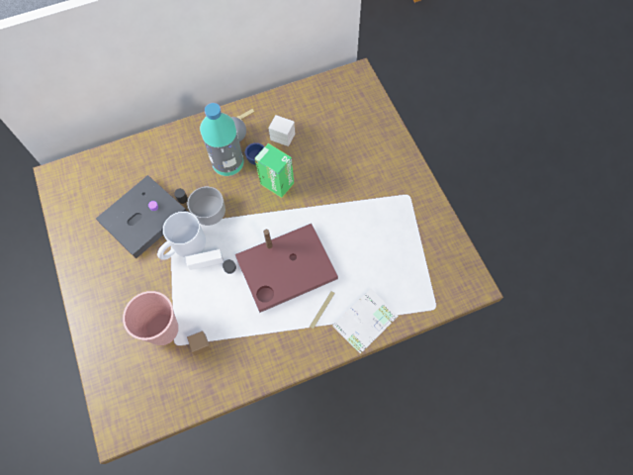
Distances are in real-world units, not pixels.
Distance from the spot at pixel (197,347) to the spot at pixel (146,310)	0.12 m
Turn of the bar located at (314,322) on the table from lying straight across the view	59°
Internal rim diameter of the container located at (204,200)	0.07 m
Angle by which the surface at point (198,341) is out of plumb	89°
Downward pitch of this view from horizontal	66°
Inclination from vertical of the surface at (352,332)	81°
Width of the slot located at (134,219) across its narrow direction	0.02 m
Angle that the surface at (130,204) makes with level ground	0°
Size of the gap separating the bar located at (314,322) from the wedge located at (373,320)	0.03 m
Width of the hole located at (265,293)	0.03 m
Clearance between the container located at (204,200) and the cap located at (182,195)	0.02 m
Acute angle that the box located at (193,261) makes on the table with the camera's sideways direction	14°
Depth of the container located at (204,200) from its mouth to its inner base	0.03 m
